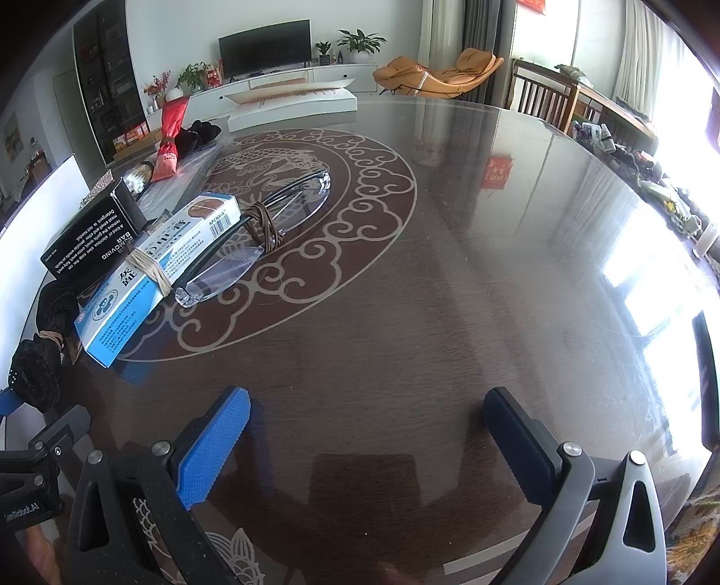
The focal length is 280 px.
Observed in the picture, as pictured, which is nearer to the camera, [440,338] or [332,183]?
[440,338]

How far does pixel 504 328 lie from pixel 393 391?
7.0 centimetres

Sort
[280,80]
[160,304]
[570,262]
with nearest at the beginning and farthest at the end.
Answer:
[160,304] → [570,262] → [280,80]

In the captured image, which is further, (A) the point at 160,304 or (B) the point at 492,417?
(A) the point at 160,304

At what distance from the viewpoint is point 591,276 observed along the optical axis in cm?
16.2

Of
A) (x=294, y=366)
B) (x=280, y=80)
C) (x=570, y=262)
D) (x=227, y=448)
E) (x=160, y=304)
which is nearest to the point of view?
(x=227, y=448)

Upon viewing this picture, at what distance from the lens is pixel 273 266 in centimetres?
16.2

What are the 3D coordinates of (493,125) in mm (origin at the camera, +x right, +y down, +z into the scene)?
(223, -314, 362)

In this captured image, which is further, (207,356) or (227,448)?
(207,356)

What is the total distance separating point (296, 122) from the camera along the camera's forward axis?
0.335m

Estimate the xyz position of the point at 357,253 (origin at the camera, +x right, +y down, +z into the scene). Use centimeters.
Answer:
(-0.4, -3.4, 16.7)

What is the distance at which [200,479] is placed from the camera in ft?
0.202

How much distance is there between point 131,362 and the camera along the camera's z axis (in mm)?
122

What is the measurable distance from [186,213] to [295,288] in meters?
0.108

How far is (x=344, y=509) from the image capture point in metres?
0.089

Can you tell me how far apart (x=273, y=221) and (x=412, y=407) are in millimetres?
156

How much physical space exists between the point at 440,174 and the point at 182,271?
0.228 metres

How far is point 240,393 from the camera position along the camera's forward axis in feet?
0.340

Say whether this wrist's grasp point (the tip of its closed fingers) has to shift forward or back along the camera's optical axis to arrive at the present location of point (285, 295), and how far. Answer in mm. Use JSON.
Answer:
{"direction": "forward", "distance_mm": 20}

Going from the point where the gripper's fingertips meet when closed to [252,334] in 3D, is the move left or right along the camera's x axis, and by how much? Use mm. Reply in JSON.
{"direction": "left", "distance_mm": 59}

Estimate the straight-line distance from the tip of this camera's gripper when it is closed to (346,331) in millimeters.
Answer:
28

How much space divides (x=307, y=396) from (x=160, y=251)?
0.423 ft

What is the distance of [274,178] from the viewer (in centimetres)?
22.7

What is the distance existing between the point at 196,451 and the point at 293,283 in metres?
0.107

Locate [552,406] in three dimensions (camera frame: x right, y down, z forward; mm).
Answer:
(95, 49, 110)

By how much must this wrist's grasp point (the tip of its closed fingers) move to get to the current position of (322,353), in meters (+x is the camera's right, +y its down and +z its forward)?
(-0.021, -0.015, 0.000)

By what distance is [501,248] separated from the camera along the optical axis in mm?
174
